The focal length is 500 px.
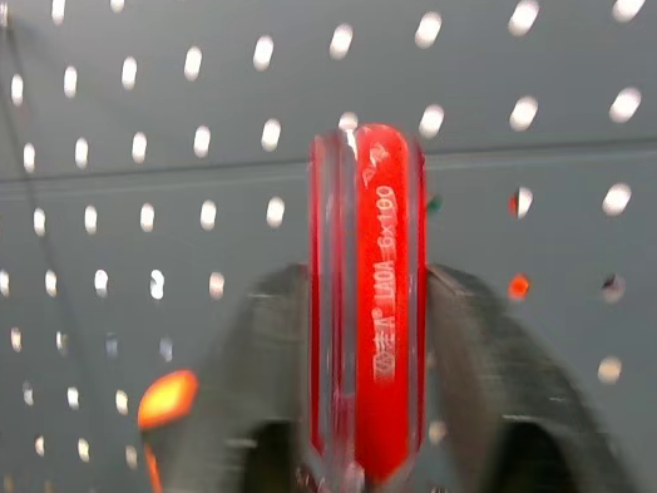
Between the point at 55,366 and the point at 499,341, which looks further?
the point at 55,366

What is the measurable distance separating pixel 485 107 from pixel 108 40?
0.126 m

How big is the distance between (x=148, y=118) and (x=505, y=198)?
118 millimetres

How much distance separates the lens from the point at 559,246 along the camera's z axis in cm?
13.8

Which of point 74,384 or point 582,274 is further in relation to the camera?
point 74,384

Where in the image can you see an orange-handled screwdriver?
(168, 397)

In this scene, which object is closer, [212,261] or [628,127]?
[628,127]

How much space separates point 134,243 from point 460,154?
4.57 inches

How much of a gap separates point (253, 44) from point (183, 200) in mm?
56

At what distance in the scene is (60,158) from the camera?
18.1 centimetres

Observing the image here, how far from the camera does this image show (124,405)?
191mm

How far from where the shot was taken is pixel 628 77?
12.6 centimetres

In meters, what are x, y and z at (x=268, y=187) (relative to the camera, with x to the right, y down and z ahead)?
(-0.019, -0.019, 0.159)

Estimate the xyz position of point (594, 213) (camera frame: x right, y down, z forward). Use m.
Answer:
(0.072, -0.009, 0.134)

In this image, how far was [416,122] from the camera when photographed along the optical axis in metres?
0.143

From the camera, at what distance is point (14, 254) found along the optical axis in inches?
7.65

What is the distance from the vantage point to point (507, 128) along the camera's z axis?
5.37 inches

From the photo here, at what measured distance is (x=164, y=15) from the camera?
0.159 m
